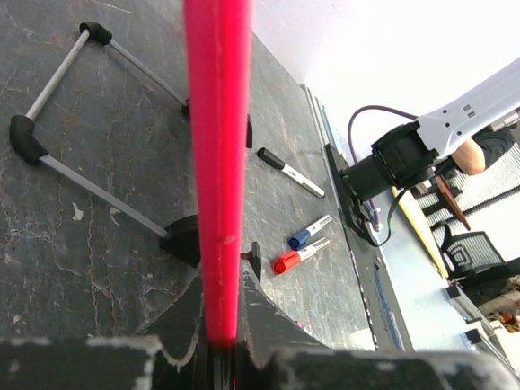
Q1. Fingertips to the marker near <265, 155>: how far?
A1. Approx. 0.300 meters

